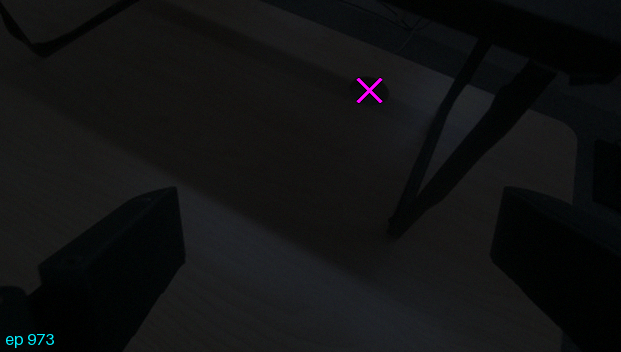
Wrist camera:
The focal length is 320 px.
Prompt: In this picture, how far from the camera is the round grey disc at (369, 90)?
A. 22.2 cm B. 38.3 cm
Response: B

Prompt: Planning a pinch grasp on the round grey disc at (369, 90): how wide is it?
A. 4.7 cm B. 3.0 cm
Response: A

